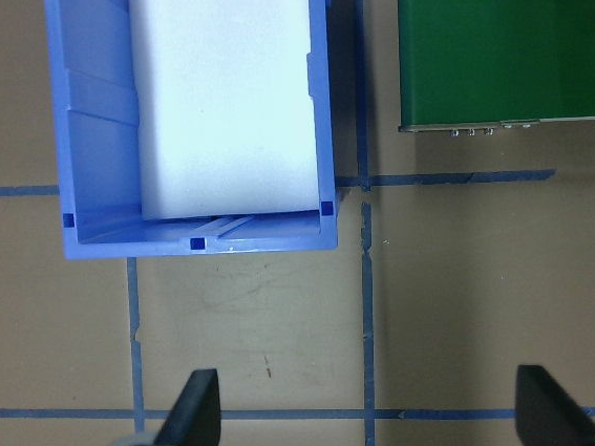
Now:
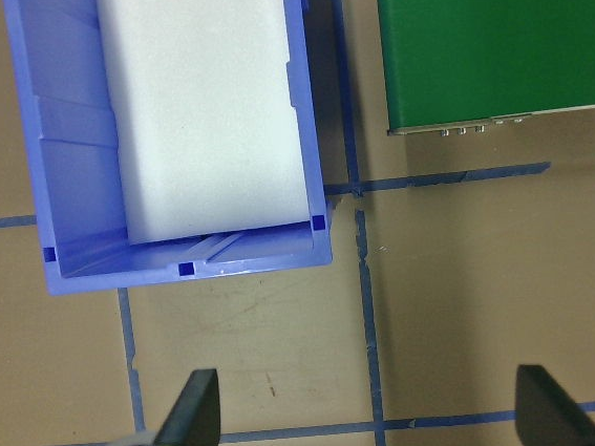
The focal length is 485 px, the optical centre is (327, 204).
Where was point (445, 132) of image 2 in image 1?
[454, 132]
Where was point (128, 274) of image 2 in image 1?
[141, 244]
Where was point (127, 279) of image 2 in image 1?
[140, 249]
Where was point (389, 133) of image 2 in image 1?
[401, 130]
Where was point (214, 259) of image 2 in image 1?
[225, 236]
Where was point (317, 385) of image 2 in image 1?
[313, 370]
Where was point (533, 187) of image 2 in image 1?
[537, 193]
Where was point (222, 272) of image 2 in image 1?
[232, 249]
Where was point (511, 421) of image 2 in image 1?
[503, 419]
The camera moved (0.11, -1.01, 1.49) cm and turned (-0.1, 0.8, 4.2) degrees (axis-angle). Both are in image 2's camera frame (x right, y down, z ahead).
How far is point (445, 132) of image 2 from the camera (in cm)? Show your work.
In image 1: (454, 132)
Lens distortion: small
Corrected for the turn = (454, 132) rotated by (0.1, -0.8, -4.2) degrees = (441, 123)
Disparity in y = 123 - 132 = -9 px, too small to triangulate
Depth ≈ 41.7 cm
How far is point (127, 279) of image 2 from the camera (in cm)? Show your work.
In image 1: (140, 249)
Lens distortion: small
Corrected for the turn = (140, 249) rotated by (0.1, -0.8, -4.2) degrees = (136, 262)
Disparity in y = 262 - 279 = -17 px
Pixels from centre = 262 - 204 = 58 px
Depth = (focal length × move down - pixels from centre × move ahead) / disparity = (485 × (-1.01) - 58 × 1.49) / (-17) = (-489.85 - 86.42) / (-17) = -576.27 / (-17) = 33.9 cm
